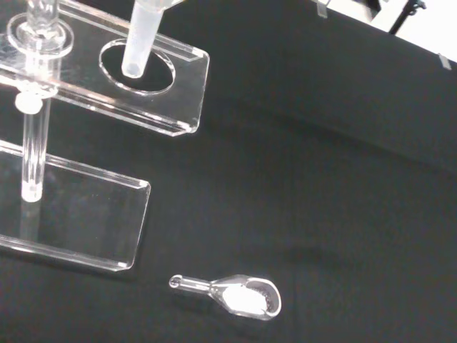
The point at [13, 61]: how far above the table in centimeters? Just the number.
18.6
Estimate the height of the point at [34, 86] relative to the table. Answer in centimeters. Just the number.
18.0
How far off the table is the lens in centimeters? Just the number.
37.0
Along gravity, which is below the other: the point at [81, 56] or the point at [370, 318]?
point at [370, 318]
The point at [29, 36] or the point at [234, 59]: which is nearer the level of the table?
point at [234, 59]
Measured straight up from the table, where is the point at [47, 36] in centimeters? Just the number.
19.5
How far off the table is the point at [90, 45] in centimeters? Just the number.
18.9
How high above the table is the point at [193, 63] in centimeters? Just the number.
18.7
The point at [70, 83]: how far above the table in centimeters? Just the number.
18.5
